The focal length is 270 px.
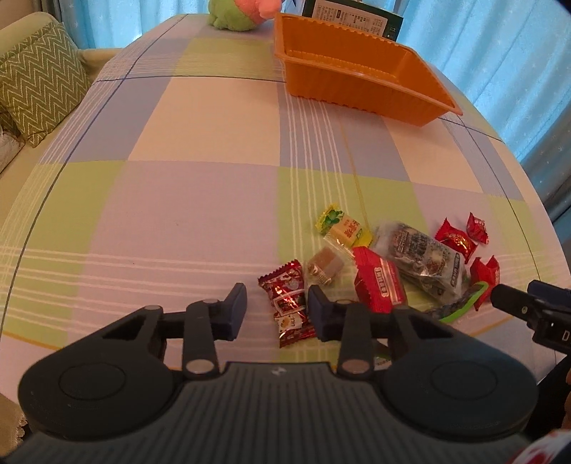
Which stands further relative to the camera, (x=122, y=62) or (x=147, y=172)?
(x=122, y=62)

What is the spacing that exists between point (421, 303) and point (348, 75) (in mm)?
249

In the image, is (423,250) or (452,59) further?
(452,59)

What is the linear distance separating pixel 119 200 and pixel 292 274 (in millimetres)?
153

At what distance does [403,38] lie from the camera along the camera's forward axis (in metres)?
0.647

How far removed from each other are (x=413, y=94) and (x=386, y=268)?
0.795 ft

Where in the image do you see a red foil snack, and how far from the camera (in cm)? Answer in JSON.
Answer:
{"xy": [289, 306], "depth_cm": 15.7}

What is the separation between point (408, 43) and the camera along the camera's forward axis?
2.138 feet

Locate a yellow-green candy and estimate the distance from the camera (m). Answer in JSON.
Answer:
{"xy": [340, 228], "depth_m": 0.200}

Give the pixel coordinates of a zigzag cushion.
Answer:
[39,82]

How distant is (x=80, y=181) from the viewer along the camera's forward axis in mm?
195

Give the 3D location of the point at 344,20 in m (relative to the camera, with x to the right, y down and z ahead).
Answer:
(0.124, -0.389, 0.385)

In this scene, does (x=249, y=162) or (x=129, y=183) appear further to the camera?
(x=249, y=162)

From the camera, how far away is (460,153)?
334 mm

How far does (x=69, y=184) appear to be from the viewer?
19.1cm

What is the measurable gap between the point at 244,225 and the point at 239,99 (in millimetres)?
177

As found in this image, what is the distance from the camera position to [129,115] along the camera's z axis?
0.824ft

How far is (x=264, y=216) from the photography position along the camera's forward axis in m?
0.209

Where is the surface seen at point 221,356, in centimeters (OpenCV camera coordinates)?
(-3.5, 8.1, 14.7)

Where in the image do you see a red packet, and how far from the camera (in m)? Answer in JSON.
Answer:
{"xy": [380, 281], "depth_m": 0.146}

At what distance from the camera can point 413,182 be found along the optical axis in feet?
0.877
